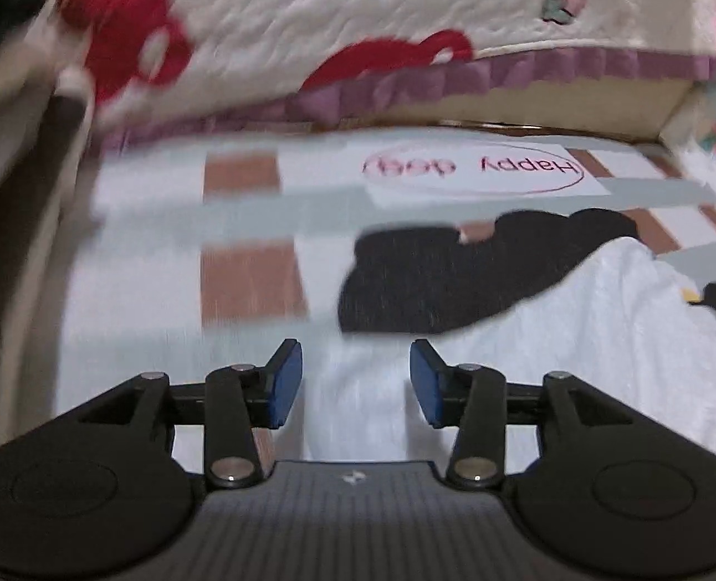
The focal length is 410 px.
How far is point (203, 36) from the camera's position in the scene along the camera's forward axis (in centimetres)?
30.3

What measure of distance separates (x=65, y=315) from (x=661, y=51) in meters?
0.74

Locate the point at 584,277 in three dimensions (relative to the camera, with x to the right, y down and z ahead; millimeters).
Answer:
(176, -8, 290)

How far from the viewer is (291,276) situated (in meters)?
0.29

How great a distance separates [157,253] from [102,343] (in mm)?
84

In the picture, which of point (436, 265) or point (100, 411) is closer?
point (100, 411)

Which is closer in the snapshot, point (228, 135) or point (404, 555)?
point (404, 555)

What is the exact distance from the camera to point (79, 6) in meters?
0.24

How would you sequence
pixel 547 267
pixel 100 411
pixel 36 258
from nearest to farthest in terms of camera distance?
pixel 100 411
pixel 36 258
pixel 547 267

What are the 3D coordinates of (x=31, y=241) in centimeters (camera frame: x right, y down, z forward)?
(-23.7, -3.1, 23.3)

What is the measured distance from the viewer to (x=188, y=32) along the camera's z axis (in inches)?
11.65

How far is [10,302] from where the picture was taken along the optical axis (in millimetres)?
203

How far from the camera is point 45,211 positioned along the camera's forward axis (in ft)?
0.82

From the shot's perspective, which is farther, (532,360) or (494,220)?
(494,220)

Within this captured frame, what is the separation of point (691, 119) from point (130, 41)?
0.80 meters

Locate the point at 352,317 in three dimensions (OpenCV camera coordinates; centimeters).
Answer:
(-0.4, 1.7, 27.1)

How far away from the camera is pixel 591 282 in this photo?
0.29 meters

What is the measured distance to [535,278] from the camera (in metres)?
0.31

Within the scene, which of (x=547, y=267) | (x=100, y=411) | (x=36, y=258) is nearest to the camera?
(x=100, y=411)

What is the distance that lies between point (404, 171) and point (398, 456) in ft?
0.89

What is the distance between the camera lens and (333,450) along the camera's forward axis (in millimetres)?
213

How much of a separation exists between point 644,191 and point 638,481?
534mm

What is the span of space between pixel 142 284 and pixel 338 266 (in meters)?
0.14
